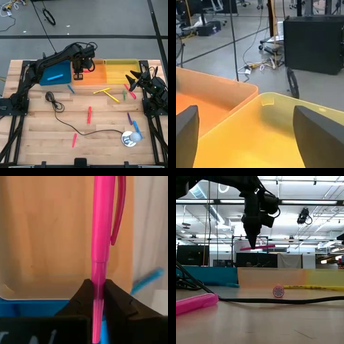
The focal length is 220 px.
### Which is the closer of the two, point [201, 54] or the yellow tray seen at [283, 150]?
yellow tray seen at [283, 150]

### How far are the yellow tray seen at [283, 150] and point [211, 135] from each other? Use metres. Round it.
0.1

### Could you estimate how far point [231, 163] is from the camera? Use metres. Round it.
0.3

